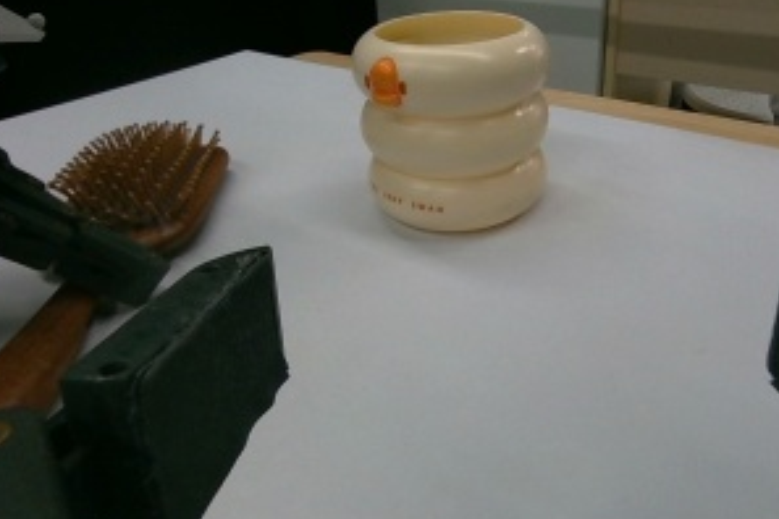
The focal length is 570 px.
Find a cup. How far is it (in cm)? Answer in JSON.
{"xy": [447, 64], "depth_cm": 26.0}
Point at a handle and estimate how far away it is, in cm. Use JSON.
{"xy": [17, 381], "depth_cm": 20.7}
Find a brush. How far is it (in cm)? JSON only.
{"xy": [140, 179], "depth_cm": 30.9}
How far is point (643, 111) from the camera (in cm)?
50.6
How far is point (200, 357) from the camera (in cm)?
7.3
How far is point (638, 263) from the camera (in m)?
0.280
